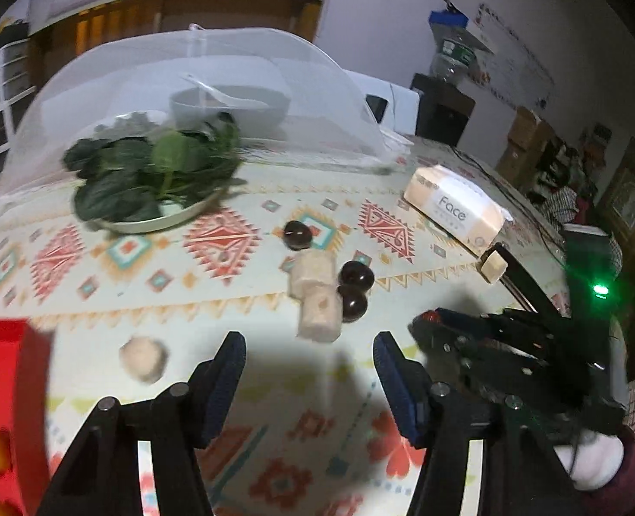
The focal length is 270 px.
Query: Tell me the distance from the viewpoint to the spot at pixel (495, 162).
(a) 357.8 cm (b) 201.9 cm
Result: b
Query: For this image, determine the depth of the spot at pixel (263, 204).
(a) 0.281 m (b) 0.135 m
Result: a
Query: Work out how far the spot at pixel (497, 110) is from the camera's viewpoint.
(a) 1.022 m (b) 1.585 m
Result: b
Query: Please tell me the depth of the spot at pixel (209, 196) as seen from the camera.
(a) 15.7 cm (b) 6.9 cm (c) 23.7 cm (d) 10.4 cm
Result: c
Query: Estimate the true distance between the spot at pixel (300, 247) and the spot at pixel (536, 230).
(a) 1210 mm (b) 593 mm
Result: b
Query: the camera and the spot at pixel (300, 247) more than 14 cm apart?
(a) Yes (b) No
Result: a
